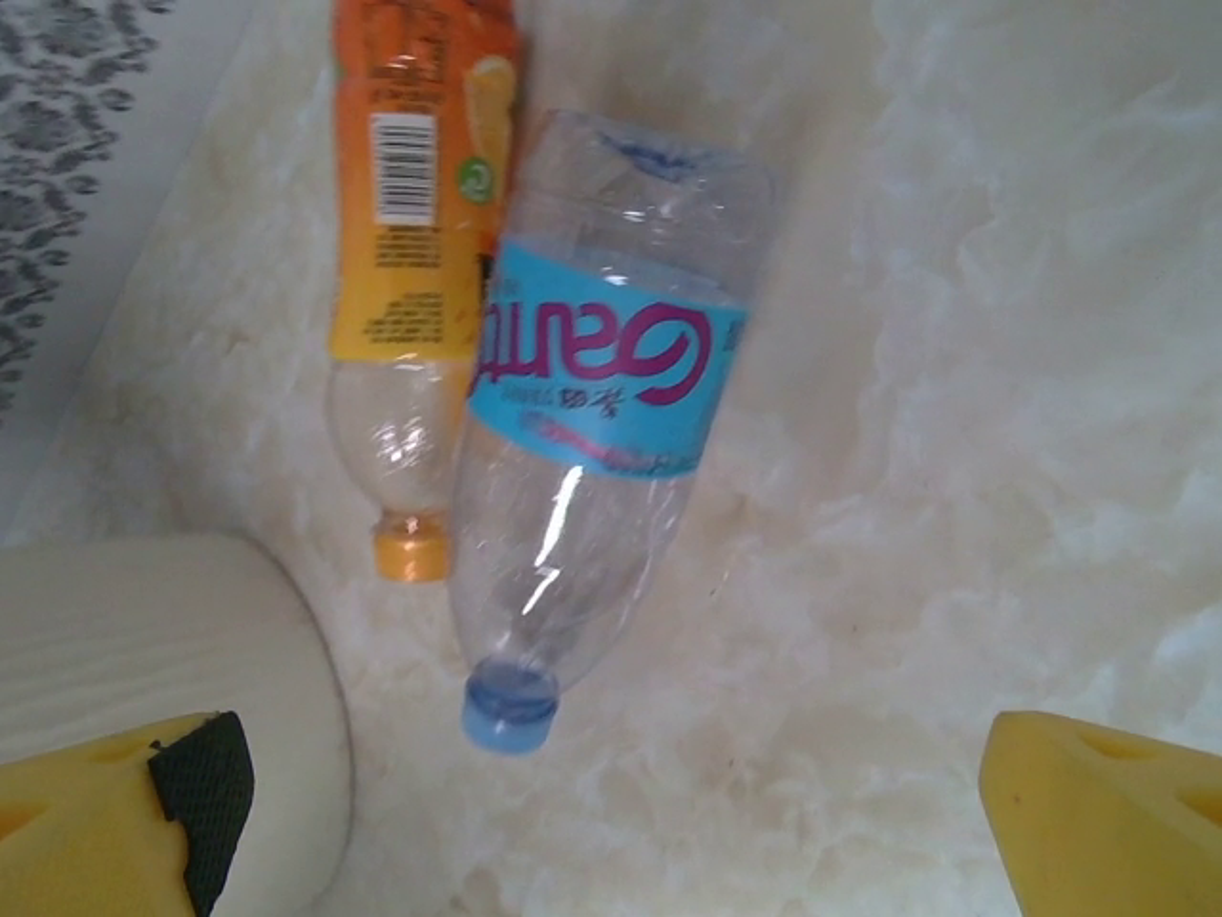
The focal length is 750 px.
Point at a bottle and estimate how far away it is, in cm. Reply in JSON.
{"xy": [638, 234], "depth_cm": 17.8}
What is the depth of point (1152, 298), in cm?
17.0
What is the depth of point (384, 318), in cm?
24.2
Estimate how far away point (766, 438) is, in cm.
22.9
